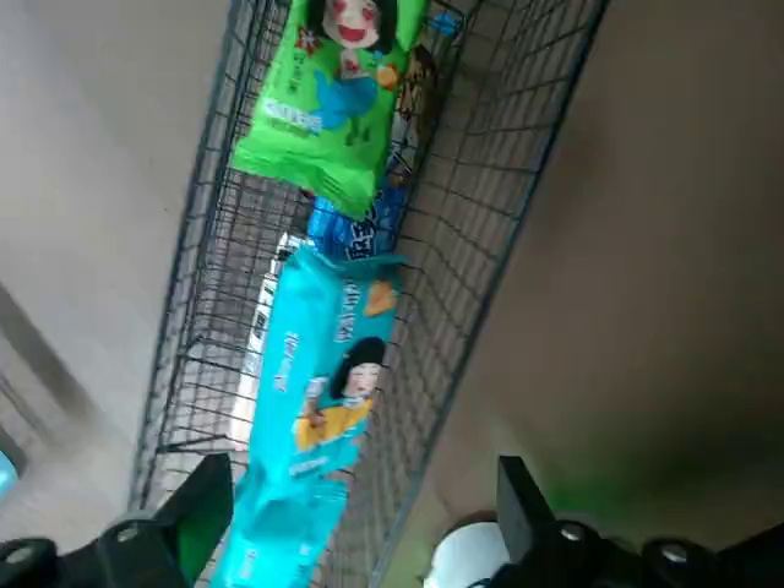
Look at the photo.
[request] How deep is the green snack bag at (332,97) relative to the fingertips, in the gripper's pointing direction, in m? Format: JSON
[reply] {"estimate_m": 0.023}
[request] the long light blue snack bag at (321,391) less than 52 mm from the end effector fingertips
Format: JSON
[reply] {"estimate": true}
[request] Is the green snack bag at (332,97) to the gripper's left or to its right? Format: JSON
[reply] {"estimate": "left"}
